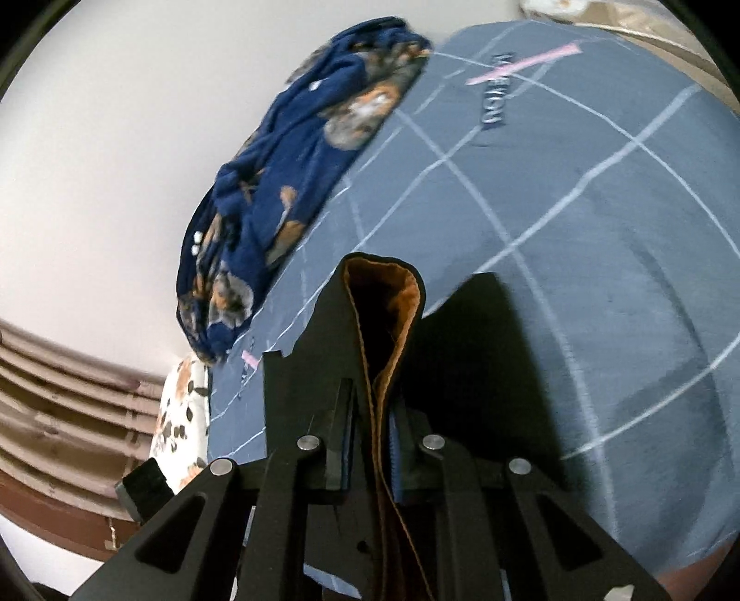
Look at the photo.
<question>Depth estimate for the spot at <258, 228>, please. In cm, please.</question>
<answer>approx. 39.0 centimeters</answer>
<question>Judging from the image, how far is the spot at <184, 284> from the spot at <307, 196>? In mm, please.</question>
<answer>approx. 329 millimeters</answer>
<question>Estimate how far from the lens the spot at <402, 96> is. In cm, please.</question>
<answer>approx. 30.4 centimeters</answer>
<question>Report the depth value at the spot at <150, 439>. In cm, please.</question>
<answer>approx. 83.7 centimeters</answer>
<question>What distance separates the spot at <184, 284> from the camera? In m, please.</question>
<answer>approx. 0.482 meters</answer>
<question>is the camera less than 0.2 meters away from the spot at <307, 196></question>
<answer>no</answer>
